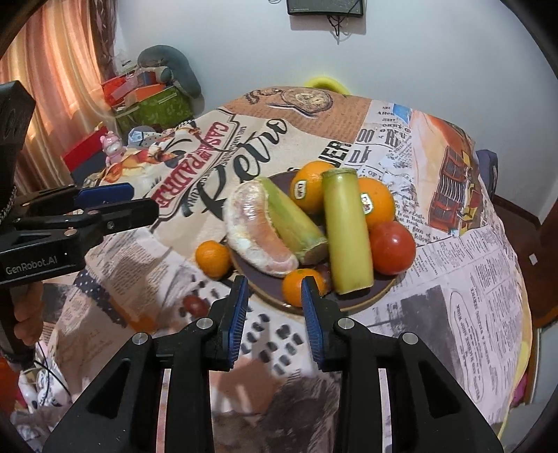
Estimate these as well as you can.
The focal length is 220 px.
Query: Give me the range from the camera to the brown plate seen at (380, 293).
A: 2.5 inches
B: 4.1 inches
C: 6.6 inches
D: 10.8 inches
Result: C
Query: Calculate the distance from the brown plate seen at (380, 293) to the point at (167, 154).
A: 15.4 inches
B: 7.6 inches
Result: A
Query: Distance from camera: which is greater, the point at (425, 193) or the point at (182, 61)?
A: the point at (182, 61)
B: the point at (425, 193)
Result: A
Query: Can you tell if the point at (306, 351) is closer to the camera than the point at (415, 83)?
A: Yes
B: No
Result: A
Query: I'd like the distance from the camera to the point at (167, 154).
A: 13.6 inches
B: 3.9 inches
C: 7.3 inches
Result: A
